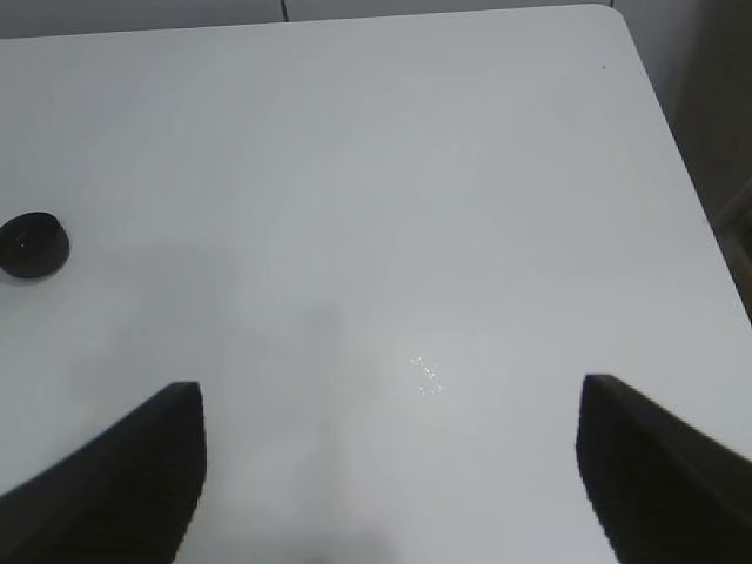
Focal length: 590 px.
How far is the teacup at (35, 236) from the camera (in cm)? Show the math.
Physical span ≈ 4.9 cm
Edge pixels: (35, 212), (35, 279)
Apparent span = 279 - 212 = 67 px
Depth = focal length × physical span / apparent span = 590 × 4.9 / 67 = 43.1 cm
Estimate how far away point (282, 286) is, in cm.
42.0
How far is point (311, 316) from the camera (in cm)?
40.5
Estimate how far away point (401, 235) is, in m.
0.444
